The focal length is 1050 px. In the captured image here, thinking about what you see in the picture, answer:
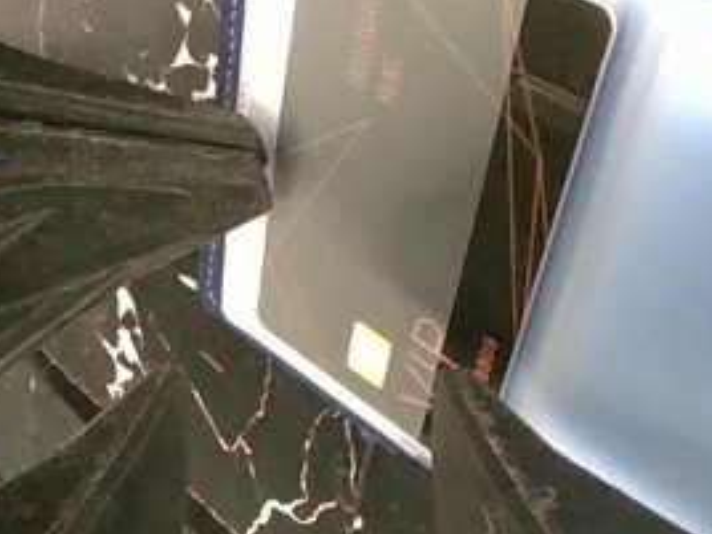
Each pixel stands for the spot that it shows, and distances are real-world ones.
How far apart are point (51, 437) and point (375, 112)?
207 mm

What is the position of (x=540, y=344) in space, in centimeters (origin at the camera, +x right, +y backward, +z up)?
(2.7, -15.5, -1.1)

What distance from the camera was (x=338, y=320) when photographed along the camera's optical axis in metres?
0.188

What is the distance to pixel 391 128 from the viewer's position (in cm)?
16.2

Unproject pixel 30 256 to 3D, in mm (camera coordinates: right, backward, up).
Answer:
(-52, -165, 2)

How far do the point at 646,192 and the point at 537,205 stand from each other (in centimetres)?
1.9

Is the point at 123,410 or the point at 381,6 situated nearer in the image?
the point at 123,410

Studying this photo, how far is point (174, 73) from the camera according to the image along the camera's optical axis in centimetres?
21.5

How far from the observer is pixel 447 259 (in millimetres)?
163

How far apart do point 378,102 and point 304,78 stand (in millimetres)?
17

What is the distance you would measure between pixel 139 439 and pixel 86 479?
12 mm

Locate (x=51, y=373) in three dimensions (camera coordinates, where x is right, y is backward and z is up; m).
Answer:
(-0.092, -0.312, -0.032)

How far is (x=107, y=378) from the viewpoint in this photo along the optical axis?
283 mm

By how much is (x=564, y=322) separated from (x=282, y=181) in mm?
61

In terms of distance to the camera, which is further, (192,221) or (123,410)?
(192,221)

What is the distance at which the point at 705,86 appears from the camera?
123 millimetres

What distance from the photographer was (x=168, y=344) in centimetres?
25.3

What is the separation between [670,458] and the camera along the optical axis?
144mm

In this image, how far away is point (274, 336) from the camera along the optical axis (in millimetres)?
204
